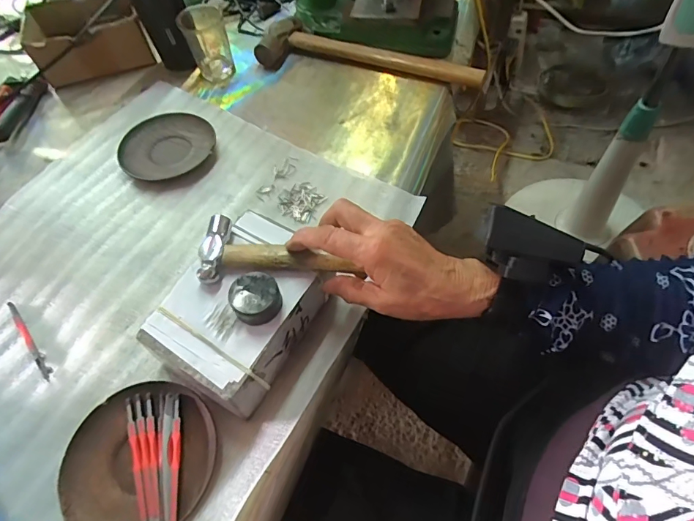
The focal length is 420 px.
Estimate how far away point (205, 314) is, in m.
0.337
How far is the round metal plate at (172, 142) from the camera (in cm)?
52.3
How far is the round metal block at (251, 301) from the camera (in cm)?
32.9
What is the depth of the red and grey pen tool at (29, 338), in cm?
39.2
